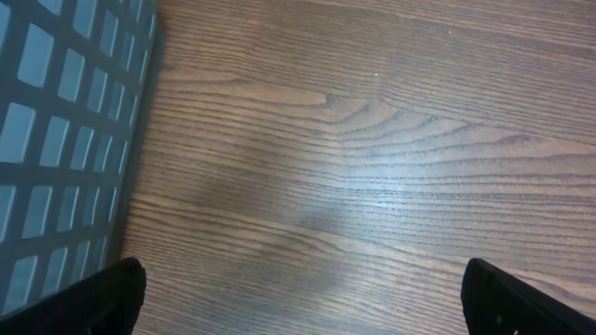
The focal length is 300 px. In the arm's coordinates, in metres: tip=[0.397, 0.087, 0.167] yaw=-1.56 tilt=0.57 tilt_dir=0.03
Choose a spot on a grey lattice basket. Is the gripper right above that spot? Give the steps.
Grey lattice basket: pixel (81, 46)
Spot straight below the gripper: (301, 229)
Error right in the picture: about -0.120 m
Error up in the picture: about 0.106 m
Picture right, in the arm's axes = (cos(yaw), sin(yaw)) = (cos(-1.56), sin(-1.56)) = (0.011, -1.000)
Picture up, in the arm's axes = (-sin(yaw), cos(yaw)) = (1.000, 0.011)
Move = error right * picture right + error up * picture up = -0.120 * (0.011, -1.000) + 0.106 * (1.000, 0.011) = (0.105, 0.121) m
Goal = tip + move = (0.397, 0.087) + (0.105, 0.121) = (0.502, 0.208) m
Length of the move = sqrt(0.105^2 + 0.121^2) = 0.160 m
Lined up (within 0.02 m)? 0.160 >= 0.02, so no
